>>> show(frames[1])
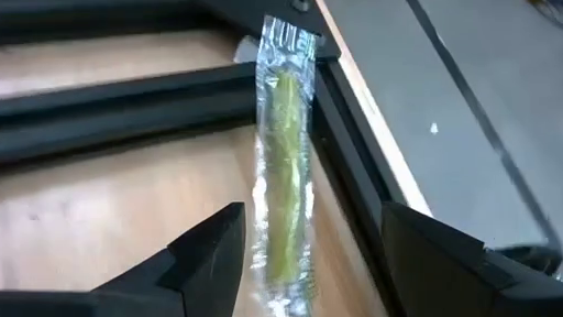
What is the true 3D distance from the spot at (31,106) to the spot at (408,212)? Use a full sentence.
The actual distance between the spot at (31,106) and the spot at (408,212) is close to 122 mm.

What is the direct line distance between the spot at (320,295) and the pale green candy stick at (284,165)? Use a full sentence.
The actual distance between the spot at (320,295) and the pale green candy stick at (284,165) is close to 54 mm.

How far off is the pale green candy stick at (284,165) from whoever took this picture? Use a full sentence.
The camera depth at the pale green candy stick at (284,165) is 137 mm.

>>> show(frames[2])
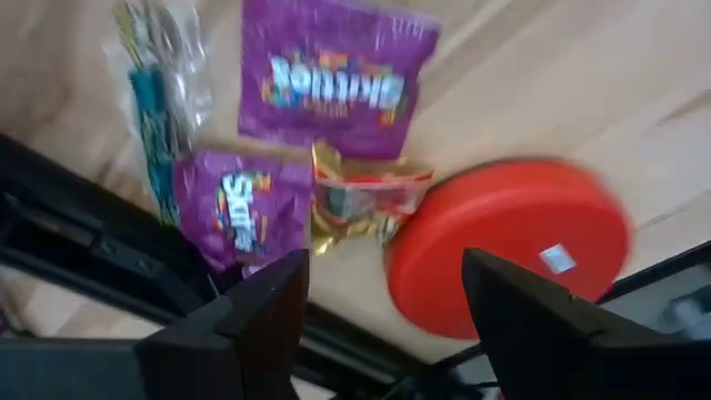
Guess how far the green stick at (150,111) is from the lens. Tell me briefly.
The green stick at (150,111) sits 162 mm from the camera.

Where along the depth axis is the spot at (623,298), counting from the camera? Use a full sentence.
The camera is separated from the spot at (623,298) by 260 mm.

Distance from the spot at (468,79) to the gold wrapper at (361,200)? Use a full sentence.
The direct distance between the gold wrapper at (361,200) and the spot at (468,79) works out to 74 mm.

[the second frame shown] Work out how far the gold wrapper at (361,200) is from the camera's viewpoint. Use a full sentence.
The gold wrapper at (361,200) is at a depth of 177 mm.

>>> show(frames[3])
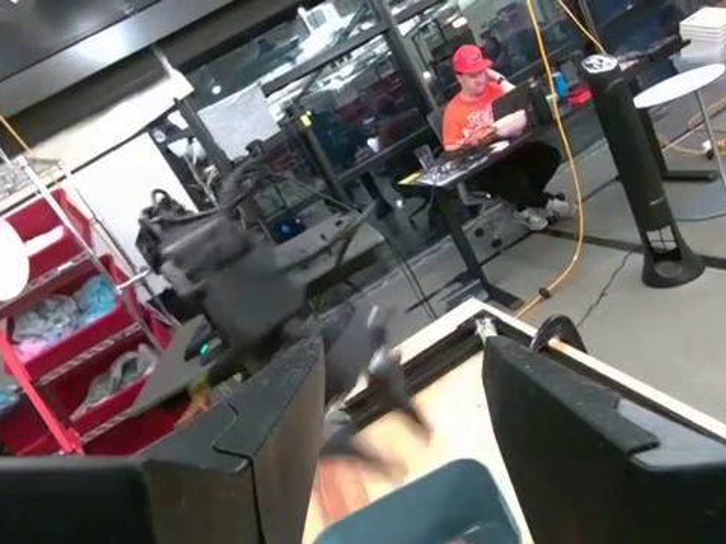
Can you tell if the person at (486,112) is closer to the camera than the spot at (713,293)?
no

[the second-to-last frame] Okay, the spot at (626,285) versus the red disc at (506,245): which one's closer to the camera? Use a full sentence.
In the comparison between the spot at (626,285) and the red disc at (506,245), the closer to the camera is the red disc at (506,245).

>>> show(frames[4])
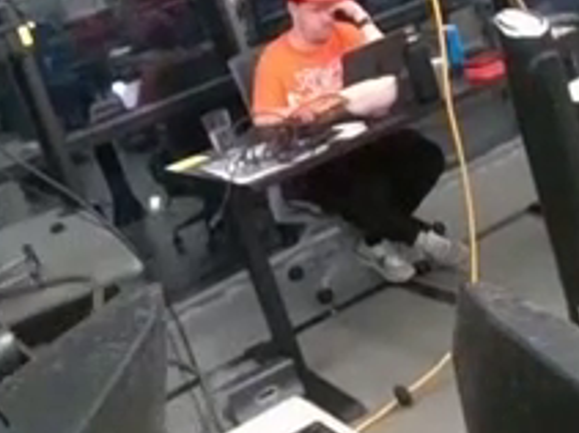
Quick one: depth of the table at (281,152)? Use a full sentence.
Seen from the camera, the table at (281,152) lies at a depth of 2682 mm.

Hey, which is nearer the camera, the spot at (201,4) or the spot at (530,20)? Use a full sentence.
From the camera's viewpoint, the closer of the spot at (201,4) and the spot at (530,20) is the spot at (530,20).

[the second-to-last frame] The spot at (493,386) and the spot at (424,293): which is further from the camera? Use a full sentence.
Comparing the spot at (424,293) and the spot at (493,386), the more distant object is the spot at (424,293).

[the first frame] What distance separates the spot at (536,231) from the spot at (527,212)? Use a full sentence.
The straight-line distance between the spot at (536,231) and the spot at (527,212) is 78 mm.

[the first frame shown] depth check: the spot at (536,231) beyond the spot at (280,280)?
yes

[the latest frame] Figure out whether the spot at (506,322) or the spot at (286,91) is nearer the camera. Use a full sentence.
Of the spot at (286,91) and the spot at (506,322), the shallower in depth is the spot at (506,322).

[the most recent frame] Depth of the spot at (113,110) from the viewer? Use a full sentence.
Measured from the camera, the spot at (113,110) is 3807 mm away.

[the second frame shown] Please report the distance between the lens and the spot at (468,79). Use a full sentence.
The z-distance from the camera to the spot at (468,79) is 162 mm.

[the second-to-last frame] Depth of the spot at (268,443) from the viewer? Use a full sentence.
In camera coordinates, the spot at (268,443) has a depth of 63 mm.

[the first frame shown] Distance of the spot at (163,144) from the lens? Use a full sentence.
From where the picture was taken, the spot at (163,144) is about 145 mm away.

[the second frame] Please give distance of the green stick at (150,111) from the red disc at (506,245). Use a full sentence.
The distance separating the green stick at (150,111) and the red disc at (506,245) is roughly 189 mm.

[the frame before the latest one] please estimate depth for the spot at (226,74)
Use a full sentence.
In camera coordinates, the spot at (226,74) has a depth of 3571 mm.

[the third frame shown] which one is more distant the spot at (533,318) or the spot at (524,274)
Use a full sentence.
From the camera's viewpoint, the farther of the spot at (533,318) and the spot at (524,274) is the spot at (524,274).

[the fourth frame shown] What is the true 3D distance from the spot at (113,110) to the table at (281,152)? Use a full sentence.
The vector from the spot at (113,110) to the table at (281,152) has a length of 1371 mm.

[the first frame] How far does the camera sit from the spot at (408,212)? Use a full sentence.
Looking through the camera, the spot at (408,212) is about 96 mm away.

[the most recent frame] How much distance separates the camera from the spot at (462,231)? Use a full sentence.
The camera sees the spot at (462,231) at a depth of 3659 mm.

